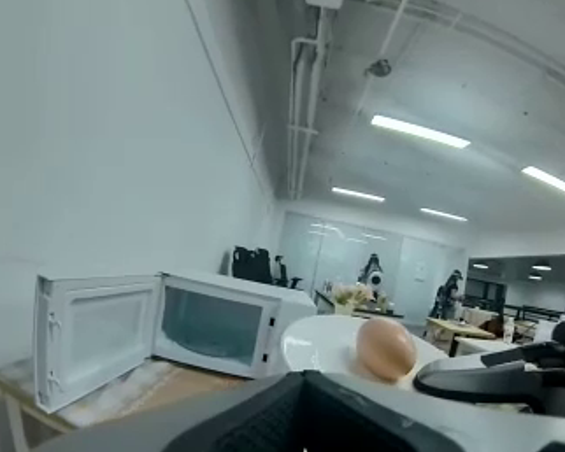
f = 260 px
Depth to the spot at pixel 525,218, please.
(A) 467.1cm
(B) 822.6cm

(A)

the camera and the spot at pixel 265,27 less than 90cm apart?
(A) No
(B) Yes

(A)

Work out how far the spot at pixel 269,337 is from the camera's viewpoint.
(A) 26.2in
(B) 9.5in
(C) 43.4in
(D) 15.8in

(A)

